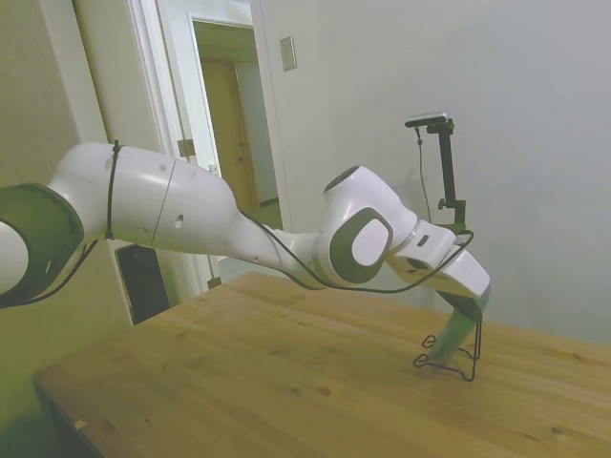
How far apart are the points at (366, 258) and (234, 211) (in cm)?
18.3
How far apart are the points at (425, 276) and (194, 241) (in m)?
0.37
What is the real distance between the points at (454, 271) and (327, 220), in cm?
18.9
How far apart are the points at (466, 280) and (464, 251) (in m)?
0.04
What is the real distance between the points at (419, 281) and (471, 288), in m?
0.13
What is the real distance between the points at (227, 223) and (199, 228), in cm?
4.1
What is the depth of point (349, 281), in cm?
50.8
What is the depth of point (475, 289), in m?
0.53
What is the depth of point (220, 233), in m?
0.44
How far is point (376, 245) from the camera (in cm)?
51.1
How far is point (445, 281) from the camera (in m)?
0.57
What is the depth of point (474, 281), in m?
0.53
